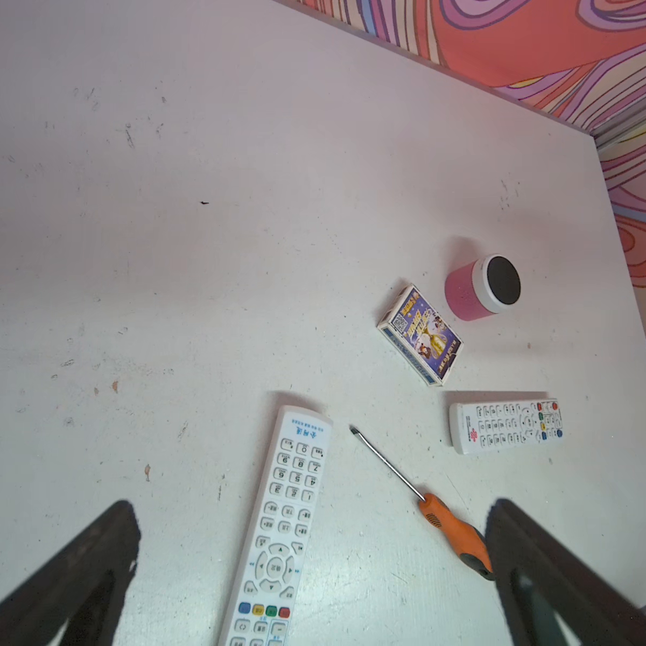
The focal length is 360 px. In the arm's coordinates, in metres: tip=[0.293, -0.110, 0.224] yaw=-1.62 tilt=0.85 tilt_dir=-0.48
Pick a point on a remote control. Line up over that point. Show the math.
Remote control: pixel (262, 595)
Spot straight below the gripper: (186, 464)
Offset right in the image ≈ 0.058 m
Offset up in the image ≈ -0.086 m
Image right, in the arm's axes = (cos(yaw), sin(yaw)) = (cos(-1.62), sin(-1.62)) = (-0.049, -0.999)
Image up, in the arm's axes = (-sin(yaw), cos(yaw)) = (0.999, -0.049)
Move = offset right × image right + offset up × image up = 0.058 × (-0.049, -0.999) + (-0.086) × (0.999, -0.049) = (-0.089, -0.054) m
Target = tip + move = (0.293, -0.110) + (-0.089, -0.054) = (0.204, -0.164) m
Distance to move = √((-0.089)² + (-0.054)²) = 0.104 m
Lined up before the move (within 0.02 m)? 0.104 ≥ 0.02, so no
